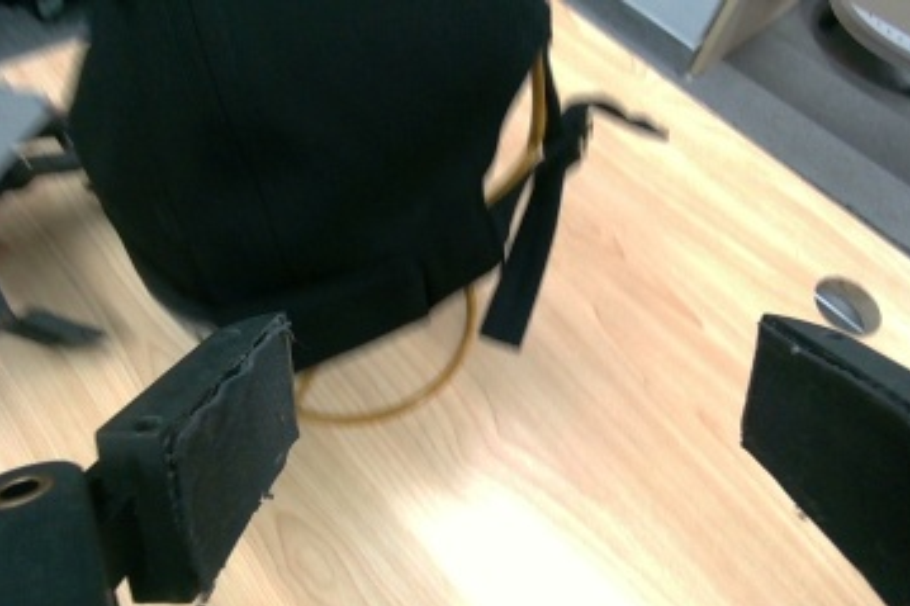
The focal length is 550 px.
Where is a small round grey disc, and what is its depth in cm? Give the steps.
Pixel: (847, 305)
Edges: (818, 284), (876, 328)
Size in the image = √((876 − 818)² + (328 − 284)²) = 73 px
Physical size ≈ 5.0 cm
Distance from the camera = focal length × physical size ÷ size in the image = 550 × 5.0 ÷ 73 = 37.7 cm
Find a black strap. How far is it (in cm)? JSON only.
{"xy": [538, 239], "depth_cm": 20.1}
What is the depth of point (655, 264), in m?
0.397
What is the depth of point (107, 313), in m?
0.329
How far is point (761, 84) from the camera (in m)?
1.500
